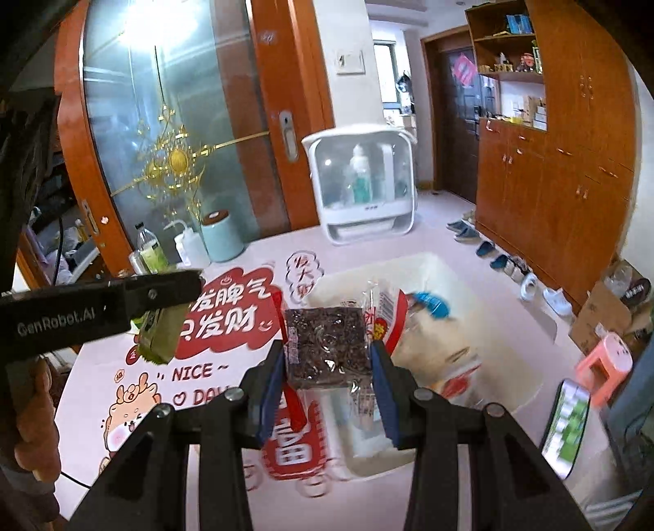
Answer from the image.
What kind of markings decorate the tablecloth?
It has red lettering and cartoon drawings on a pale background.
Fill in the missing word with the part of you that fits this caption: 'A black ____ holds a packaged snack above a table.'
Gripper
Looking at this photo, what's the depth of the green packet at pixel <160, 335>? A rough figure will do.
The green packet at pixel <160, 335> appears at a camera distance of 117 mm.
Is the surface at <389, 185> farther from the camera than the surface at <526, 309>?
Yes
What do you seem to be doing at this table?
You seem to be picking up or moving a dark packaged item with the gripper.
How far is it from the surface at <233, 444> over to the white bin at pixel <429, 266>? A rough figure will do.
Measured point to point, the surface at <233, 444> and the white bin at pixel <429, 266> are 439 mm apart.
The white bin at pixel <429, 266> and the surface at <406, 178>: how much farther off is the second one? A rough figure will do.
From the viewpoint, the surface at <406, 178> is farther than the white bin at pixel <429, 266> by approximately 140 mm.
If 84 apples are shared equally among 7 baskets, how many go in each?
12 apples
